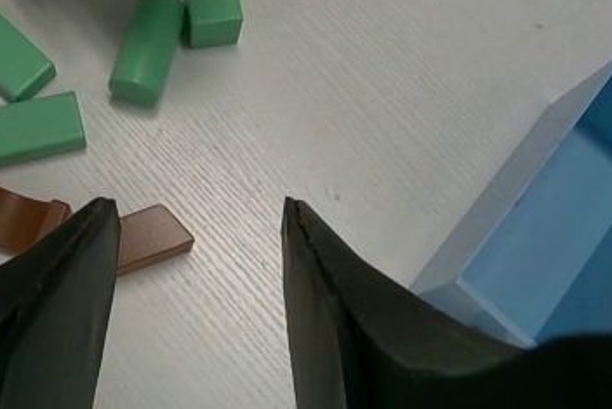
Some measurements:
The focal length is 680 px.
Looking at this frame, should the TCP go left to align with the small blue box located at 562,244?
No
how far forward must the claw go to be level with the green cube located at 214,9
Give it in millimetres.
221mm
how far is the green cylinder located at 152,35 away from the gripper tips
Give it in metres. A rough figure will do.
0.25m
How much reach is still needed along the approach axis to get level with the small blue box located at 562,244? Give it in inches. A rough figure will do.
5in
